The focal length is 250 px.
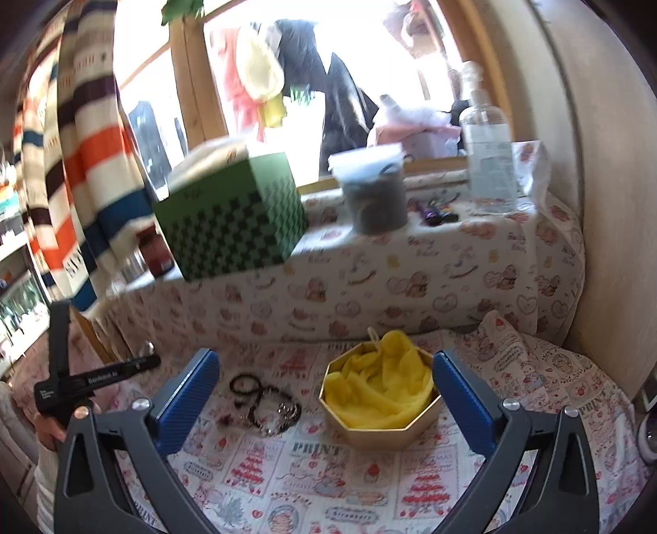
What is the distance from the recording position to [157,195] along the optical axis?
1.267 feet

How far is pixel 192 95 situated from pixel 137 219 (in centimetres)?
27.8

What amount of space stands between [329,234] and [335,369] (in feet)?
0.578

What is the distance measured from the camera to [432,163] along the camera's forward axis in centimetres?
36.9

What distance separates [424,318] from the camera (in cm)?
32.5

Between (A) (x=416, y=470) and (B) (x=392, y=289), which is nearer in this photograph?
(A) (x=416, y=470)

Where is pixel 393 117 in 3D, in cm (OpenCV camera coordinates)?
(12.0, -28.9, 37.5)

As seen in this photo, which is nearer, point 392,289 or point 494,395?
point 494,395

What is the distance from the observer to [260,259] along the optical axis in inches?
11.63

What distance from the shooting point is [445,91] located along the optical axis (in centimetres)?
63.2

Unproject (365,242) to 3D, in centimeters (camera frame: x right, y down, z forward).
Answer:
(4.5, -4.2, 29.0)

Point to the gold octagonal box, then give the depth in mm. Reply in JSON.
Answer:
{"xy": [380, 405], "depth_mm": 220}

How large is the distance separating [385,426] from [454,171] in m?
0.368

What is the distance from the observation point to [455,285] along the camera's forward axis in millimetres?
292

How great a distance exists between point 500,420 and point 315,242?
29.1cm

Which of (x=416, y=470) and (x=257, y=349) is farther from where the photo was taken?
(x=257, y=349)

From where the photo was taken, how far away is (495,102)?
27.7cm

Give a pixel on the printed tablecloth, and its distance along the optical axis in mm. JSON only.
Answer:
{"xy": [312, 493], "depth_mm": 164}

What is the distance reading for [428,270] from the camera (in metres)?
0.289
